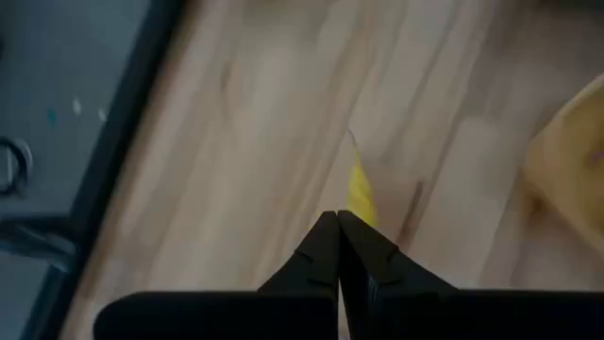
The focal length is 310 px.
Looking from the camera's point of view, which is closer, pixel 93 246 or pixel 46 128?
pixel 93 246

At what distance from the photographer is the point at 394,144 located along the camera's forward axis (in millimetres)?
213

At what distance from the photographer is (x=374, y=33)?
0.741 ft

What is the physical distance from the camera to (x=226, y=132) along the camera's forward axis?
0.251 m

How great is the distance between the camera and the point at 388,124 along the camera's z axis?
8.48 inches

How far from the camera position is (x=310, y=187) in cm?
22.6

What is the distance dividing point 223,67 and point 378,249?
0.232 m

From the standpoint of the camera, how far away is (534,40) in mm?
195

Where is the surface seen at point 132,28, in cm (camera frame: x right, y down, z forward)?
(-15.7, -13.2, 27.7)

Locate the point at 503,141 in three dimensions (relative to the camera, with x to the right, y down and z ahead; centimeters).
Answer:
(12.7, -2.0, 19.4)

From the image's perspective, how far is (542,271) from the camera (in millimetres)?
180

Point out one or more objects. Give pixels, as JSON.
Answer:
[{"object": "yellow packet", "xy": [360, 192]}, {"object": "yellow tray", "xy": [574, 150]}]

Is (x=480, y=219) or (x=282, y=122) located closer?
(x=480, y=219)

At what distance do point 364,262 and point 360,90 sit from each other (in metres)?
0.177

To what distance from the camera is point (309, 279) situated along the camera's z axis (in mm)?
62

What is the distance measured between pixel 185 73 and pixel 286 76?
0.315 ft

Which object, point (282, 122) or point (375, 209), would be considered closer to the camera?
point (375, 209)

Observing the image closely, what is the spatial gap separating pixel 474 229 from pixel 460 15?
0.480ft
